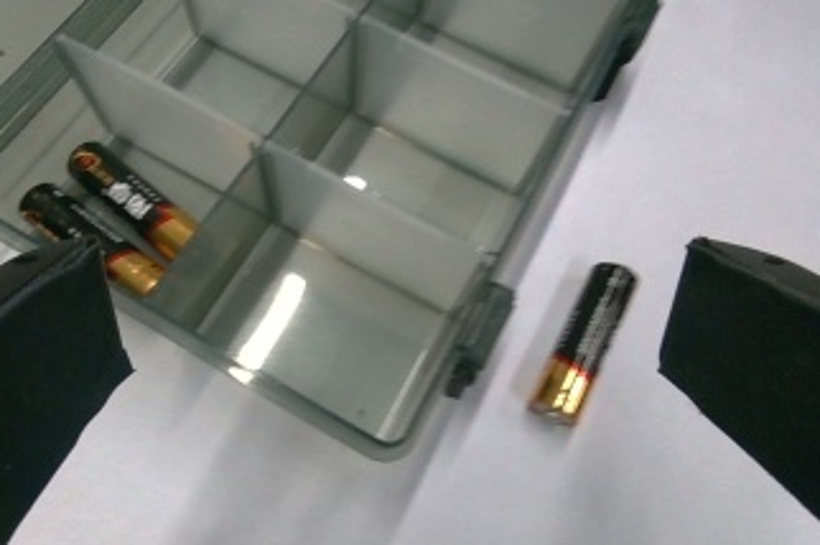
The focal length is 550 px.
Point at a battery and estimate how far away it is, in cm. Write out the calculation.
Position in the image: (566, 380)
Edge pixels: (561, 331), (605, 350)
Apparent size = √((605 − 561)² + (350 − 331)²) = 48 px
Physical size ≈ 1.3 cm
Distance = focal length × physical size ÷ apparent size = 550 × 1.3 ÷ 48 = 14.9 cm
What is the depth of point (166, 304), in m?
0.132
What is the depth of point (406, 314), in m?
0.167
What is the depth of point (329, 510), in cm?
14.8
